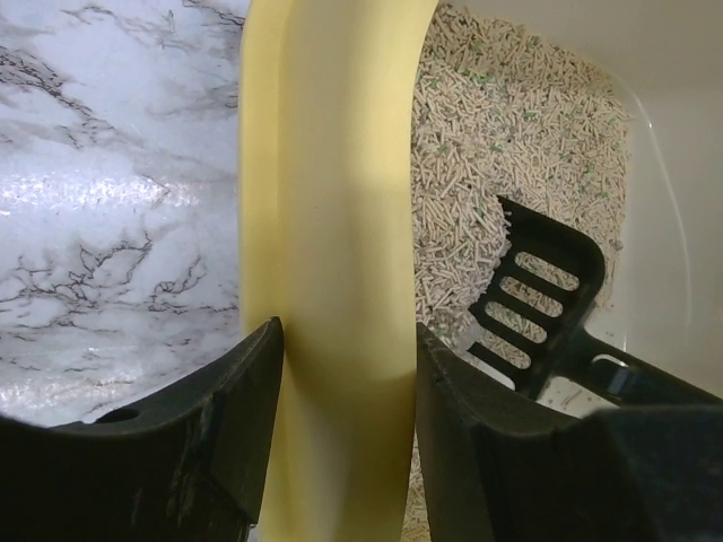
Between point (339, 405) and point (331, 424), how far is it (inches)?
0.3 inches

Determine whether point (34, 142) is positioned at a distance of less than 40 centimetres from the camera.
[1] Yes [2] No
1

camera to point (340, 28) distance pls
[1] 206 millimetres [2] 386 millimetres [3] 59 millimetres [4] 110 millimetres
4

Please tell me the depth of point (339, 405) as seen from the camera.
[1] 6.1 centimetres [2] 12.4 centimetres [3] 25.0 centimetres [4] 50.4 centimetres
2

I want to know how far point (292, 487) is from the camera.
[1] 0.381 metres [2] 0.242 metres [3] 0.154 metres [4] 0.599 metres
3

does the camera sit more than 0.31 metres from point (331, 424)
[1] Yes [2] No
2

